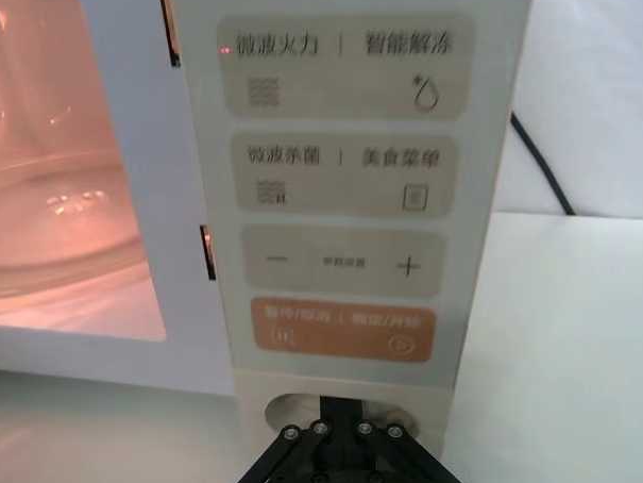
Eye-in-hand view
What depth would a depth sensor at the camera report for the spot at pixel (53, 395)? Report lengths in cm. Format: JSON
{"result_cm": 22.5}
Could you check which is nearer to the camera, the spot at pixel (569, 378) or the button at (342, 422)? Format: JSON
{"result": "button at (342, 422)"}
What's the depth to the spot at pixel (582, 149)? Report lengths in cm. Format: JSON
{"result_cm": 37.2}
What's the distance to the spot at pixel (32, 430) from the camera position? Report lengths in cm. Format: JSON
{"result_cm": 20.7}
Give the depth of the spot at pixel (427, 233) relative to the camera. Report lengths in cm. Format: JSON
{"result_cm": 11.5}
Tell me the distance between the spot at pixel (205, 399) and the button at (342, 422). Report lengths in cm. Format: JSON
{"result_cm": 9.9}
Let me check the distance from the spot at pixel (569, 378) to the spot at pixel (427, 233). Report lengths in cm. Format: JSON
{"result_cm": 18.1}
